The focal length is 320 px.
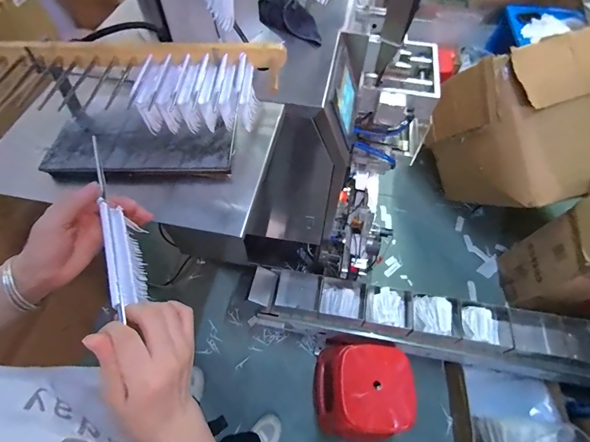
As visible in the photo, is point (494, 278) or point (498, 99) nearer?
point (498, 99)

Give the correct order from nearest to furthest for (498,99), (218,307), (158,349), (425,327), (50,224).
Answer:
(158,349)
(50,224)
(425,327)
(498,99)
(218,307)

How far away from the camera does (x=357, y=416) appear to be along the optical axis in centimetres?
94.3

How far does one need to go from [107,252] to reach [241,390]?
1086 mm

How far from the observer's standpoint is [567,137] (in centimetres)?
110.4

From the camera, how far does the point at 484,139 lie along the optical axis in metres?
1.220

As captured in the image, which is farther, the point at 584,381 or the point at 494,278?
the point at 494,278

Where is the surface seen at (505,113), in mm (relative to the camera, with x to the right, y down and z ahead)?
(747, -382, 1128)

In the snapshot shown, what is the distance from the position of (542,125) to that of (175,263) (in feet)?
4.999

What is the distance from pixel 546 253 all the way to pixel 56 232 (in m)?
1.491

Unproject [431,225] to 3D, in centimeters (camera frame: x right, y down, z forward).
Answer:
(70.8, 2.5, 165.7)

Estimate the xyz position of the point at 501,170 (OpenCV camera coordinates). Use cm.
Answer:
(76.0, -18.5, 117.3)

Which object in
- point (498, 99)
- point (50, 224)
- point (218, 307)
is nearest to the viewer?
point (50, 224)

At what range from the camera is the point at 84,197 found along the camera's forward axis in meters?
0.337

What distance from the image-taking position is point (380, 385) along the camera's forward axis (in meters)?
0.974

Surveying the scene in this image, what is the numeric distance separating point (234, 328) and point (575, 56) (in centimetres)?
154.7

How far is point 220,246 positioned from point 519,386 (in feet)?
4.173

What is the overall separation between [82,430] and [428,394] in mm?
1261

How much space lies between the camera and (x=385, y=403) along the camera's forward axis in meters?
0.955

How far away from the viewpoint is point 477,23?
1908 mm

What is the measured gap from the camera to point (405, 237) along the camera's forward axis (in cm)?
163.4

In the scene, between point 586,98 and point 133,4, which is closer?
point 133,4

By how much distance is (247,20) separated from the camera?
67.6 cm
